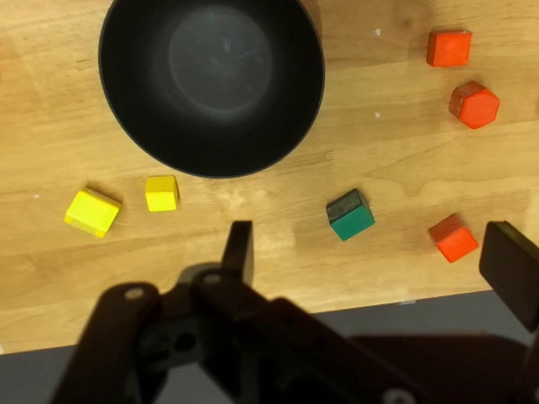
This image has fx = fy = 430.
(1) To get to the yellow block located at (93, 209) in this view, which way must the green block located at (349, 212) slide, left or right?
Solution: Left
(2) Is the gripper opening of 3 inches wide enough to fit around the yellow block located at (93, 209)?
Solution: Yes
(3) The green block located at (349, 212) wider than 1.1 inches?
Solution: Yes
